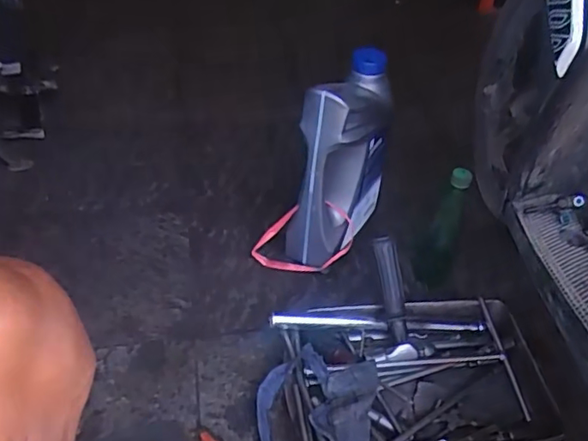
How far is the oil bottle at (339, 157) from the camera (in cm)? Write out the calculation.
Edge pixels: (354, 51), (323, 266)
Real size ≈ 35.0 cm
Apparent size = √((354 − 323)² + (266 − 51)²) = 217 px
Focal length ≈ 560 px
Distance = focal length × real size / apparent size = 560 × 35.0 / 217 = 90.3 cm
